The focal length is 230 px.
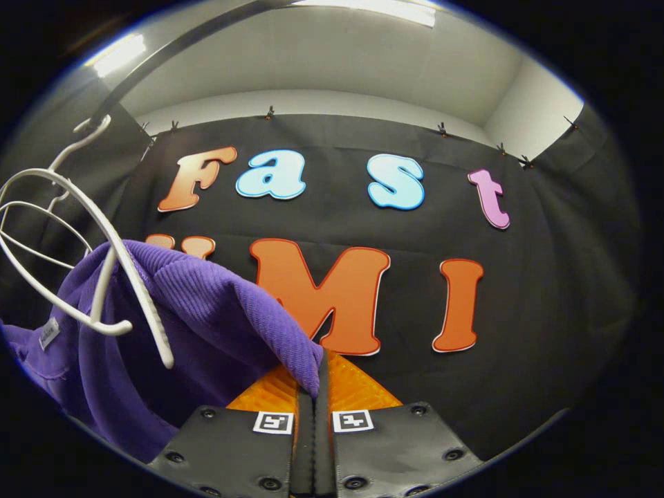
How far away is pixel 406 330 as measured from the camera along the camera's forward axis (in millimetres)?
524

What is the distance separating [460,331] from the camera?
0.523 m

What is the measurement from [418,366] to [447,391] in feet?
0.543

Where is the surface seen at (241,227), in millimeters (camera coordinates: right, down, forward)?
(-264, -74, 605)

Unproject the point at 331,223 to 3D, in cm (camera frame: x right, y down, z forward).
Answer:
(0.0, -8.3, 61.8)

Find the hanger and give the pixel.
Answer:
(101,228)

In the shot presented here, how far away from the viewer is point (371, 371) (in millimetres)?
486

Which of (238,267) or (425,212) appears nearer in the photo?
(238,267)

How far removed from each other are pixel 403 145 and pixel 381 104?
88.9 centimetres

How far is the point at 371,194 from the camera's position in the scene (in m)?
0.662

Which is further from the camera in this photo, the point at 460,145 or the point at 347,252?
the point at 460,145

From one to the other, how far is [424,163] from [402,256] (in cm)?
44.7

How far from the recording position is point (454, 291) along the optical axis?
56.2cm

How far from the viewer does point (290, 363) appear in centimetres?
9.6

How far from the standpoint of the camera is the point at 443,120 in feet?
4.159

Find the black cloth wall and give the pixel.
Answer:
(557, 277)

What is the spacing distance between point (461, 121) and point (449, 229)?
5.225 feet

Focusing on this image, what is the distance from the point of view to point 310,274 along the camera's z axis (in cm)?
56.2
